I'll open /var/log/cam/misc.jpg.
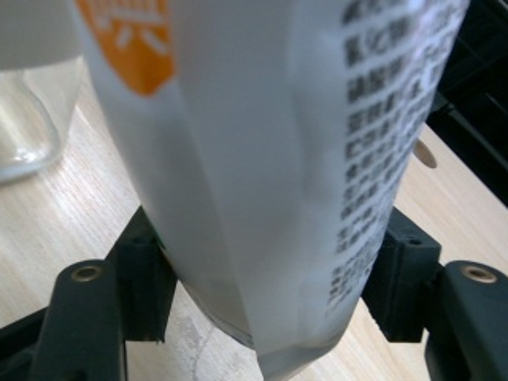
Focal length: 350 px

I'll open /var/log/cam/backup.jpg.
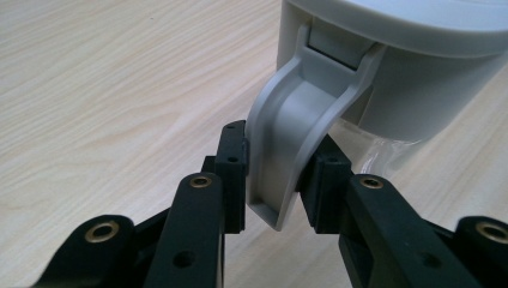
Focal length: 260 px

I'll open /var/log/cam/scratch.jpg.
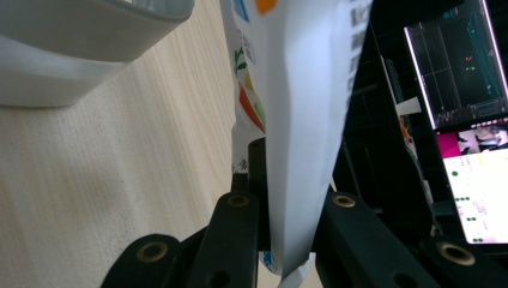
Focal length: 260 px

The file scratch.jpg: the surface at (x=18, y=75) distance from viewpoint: 105mm.
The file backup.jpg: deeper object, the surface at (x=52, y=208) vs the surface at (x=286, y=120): The surface at (x=52, y=208).
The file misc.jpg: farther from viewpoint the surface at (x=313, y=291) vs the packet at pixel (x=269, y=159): The surface at (x=313, y=291).
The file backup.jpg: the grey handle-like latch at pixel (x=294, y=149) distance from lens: 87mm.
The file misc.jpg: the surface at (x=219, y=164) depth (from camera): 45mm.
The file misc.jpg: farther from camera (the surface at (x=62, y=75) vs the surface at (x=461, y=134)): The surface at (x=461, y=134).
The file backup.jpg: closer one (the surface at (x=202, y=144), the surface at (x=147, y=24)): The surface at (x=202, y=144).
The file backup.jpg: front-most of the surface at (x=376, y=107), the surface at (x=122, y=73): The surface at (x=376, y=107).
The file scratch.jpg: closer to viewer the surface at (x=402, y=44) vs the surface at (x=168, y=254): The surface at (x=168, y=254).
